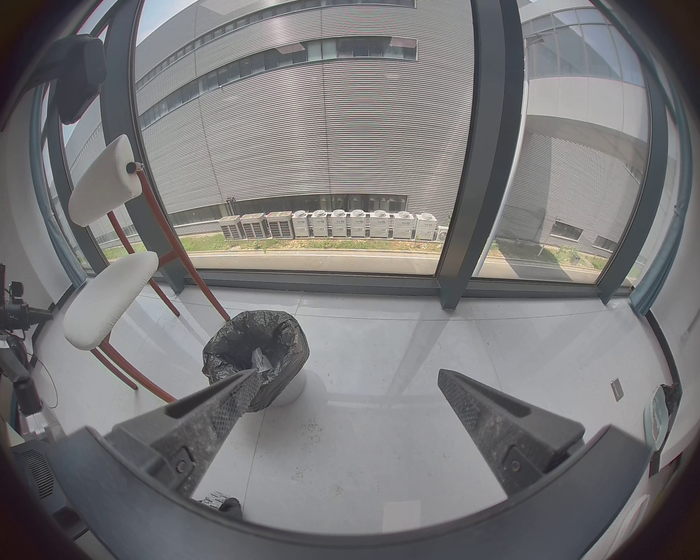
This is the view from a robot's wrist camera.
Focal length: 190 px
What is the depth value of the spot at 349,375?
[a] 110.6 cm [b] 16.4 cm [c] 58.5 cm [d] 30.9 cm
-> [c] 58.5 cm
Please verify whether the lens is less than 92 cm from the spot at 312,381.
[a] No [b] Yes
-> [b] Yes
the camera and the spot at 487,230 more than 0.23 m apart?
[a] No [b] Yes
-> [b] Yes
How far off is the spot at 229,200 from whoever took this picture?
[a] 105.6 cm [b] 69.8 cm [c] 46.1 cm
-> [b] 69.8 cm
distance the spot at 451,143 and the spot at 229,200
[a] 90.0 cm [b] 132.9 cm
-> [a] 90.0 cm
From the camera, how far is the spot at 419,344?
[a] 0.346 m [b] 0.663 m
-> [b] 0.663 m
